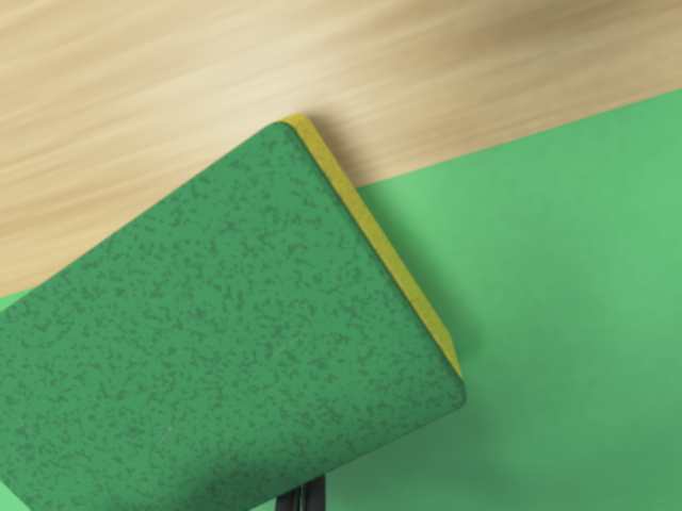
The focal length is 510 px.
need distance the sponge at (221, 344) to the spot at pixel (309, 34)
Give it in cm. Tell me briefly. Best guess: 7.3 cm.
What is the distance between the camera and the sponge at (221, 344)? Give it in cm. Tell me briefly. It's roughly 11.3 cm from the lens.
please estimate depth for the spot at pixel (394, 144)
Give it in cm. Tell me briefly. That's 12.5 cm.
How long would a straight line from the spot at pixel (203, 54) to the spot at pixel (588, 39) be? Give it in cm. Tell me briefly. It's about 8.8 cm.
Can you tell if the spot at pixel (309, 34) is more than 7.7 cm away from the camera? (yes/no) yes
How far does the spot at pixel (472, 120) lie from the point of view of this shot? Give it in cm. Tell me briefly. The camera is 12.2 cm from the spot at pixel (472, 120).
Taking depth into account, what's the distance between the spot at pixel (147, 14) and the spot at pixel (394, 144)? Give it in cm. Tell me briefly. About 6.5 cm apart.
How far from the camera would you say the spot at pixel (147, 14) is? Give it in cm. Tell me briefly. Around 11.9 cm.
